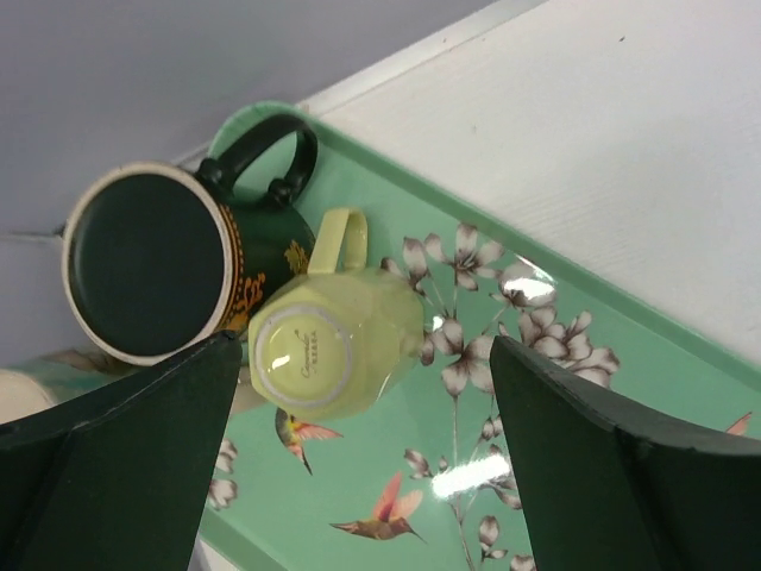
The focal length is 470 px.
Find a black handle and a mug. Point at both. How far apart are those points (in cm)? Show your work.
Black handle: at (218, 175), depth: about 23.3 cm
Mug: at (170, 262), depth: about 23.0 cm
Offset in the image plane: about 4.9 cm
Depth offset = 23.3 - 23.0 = 0.3 cm
Total distance = sqrt(offset in the image plane^2 + depth offset^2) = sqrt(4.9^2 + 0.3^2) = 4.9 cm
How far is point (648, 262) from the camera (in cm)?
28.3
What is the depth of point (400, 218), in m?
0.31
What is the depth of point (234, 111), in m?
0.32
